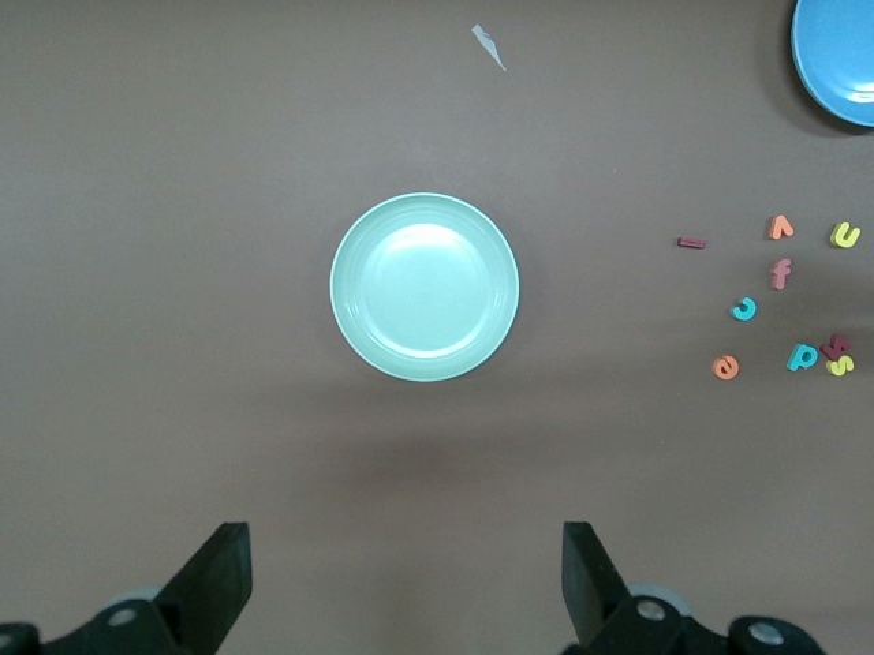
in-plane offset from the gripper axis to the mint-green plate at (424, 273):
left by 0.9 centimeters / up by 9.1 centimeters
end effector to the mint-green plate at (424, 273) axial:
41.7 centimeters
